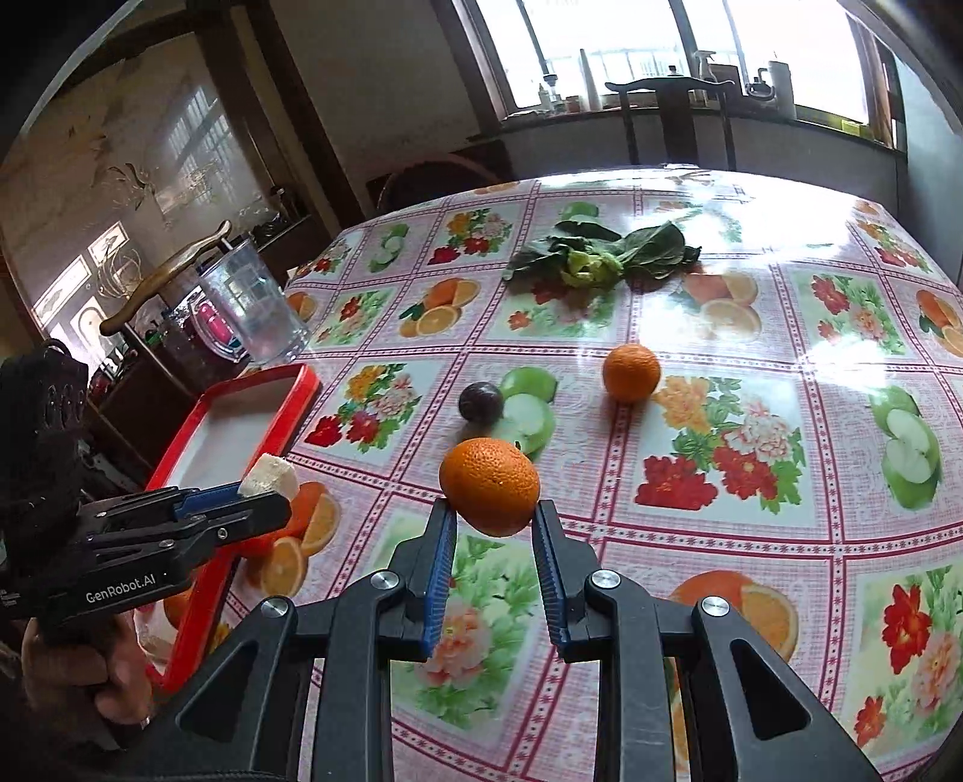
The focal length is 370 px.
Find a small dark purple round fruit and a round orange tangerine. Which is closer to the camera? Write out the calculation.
Small dark purple round fruit: pixel (479, 401), depth ≈ 21.9 cm
Round orange tangerine: pixel (489, 484), depth ≈ 11.4 cm
Depths: 11.4 < 21.9
Answer: round orange tangerine
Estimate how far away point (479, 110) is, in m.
1.207
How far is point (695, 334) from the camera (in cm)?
22.5
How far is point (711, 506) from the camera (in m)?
0.150
